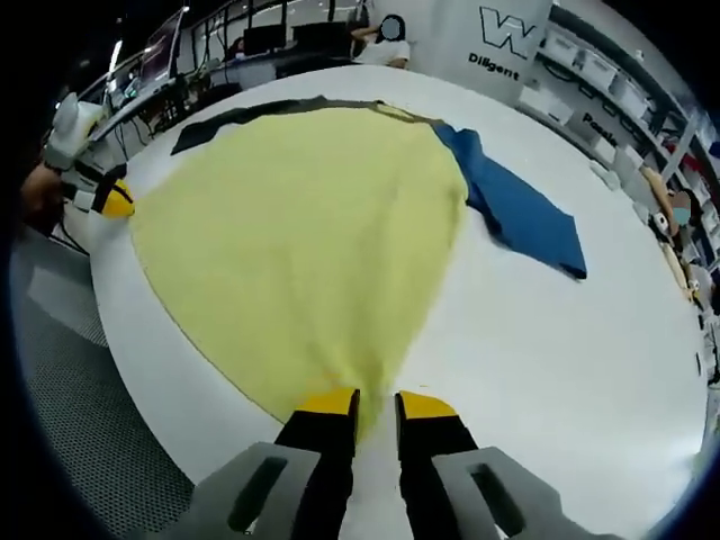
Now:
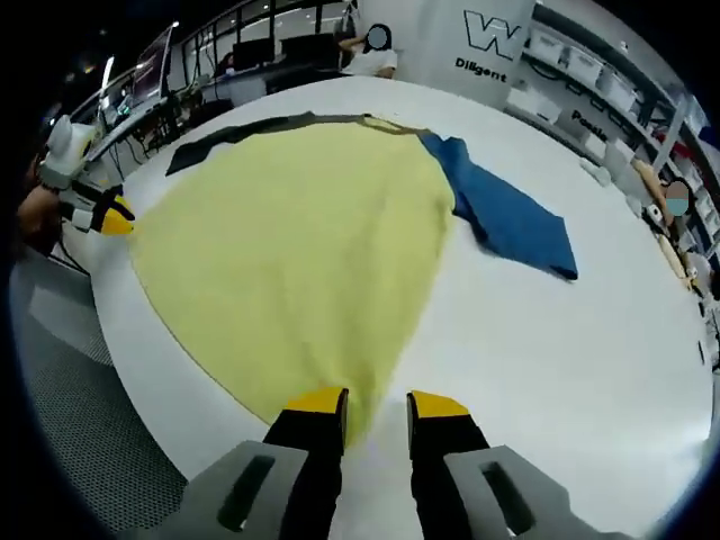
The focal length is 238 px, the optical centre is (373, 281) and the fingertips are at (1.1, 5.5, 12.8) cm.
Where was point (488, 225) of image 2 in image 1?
[501, 218]
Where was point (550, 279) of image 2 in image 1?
[559, 277]
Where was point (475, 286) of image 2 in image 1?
[486, 279]
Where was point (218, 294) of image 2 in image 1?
[222, 275]
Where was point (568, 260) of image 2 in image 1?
[578, 259]
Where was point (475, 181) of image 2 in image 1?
[488, 174]
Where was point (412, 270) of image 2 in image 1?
[423, 260]
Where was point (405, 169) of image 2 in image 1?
[418, 158]
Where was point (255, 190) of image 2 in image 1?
[263, 171]
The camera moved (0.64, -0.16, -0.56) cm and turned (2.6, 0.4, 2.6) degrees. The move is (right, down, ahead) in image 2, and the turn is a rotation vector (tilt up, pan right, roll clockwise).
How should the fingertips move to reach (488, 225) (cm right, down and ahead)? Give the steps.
In image 1: (501, 218)
Lens distortion: too large to triangulate
Depth by eye ≈ 21.1 cm
Right of the camera ≈ 11.4 cm
Down from the camera ≈ -5.5 cm
Offset = (right, down, depth) − fingertips = (11.4, -5.5, 21.1) − (1.1, 5.5, 12.8) = (10.3, -11.0, 8.3) cm
Between the fingers? no
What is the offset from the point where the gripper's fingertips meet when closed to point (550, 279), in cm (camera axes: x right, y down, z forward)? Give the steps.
In image 1: (559, 277)
Lens distortion: too large to triangulate
Depth by eye ≈ 19.4 cm
Right of the camera ≈ 18.1 cm
Down from the camera ≈ -0.2 cm
Offset = (right, down, depth) − fingertips = (18.1, -0.2, 19.4) − (1.1, 5.5, 12.8) = (17.0, -5.7, 6.6) cm
Between the fingers? no
